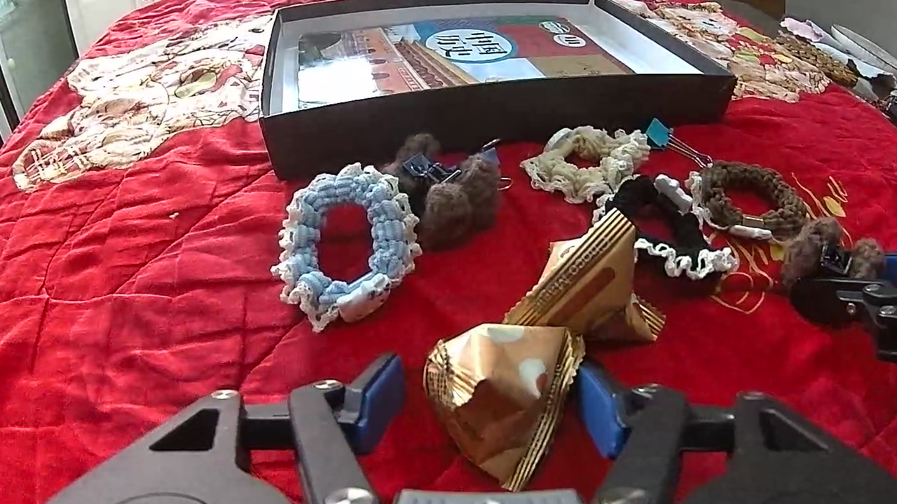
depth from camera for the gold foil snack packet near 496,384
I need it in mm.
126 mm
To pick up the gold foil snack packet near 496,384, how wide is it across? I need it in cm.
4.3 cm
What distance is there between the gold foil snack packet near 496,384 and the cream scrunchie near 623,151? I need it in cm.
16.1 cm
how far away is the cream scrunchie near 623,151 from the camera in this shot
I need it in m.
0.241 m
